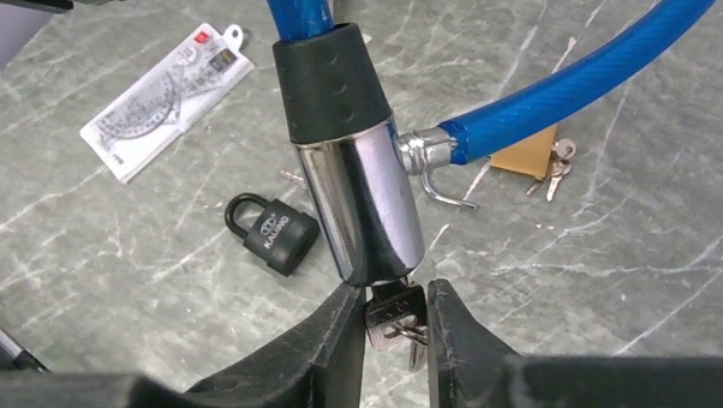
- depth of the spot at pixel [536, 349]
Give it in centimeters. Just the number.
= 42.1
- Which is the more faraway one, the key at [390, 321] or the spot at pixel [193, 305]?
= spot at pixel [193, 305]
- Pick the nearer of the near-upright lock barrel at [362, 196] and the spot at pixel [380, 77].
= near-upright lock barrel at [362, 196]
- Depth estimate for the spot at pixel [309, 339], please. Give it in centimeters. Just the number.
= 9.8
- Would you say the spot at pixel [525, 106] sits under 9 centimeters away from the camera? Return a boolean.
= false
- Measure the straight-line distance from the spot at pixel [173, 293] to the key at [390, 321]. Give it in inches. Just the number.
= 16.1
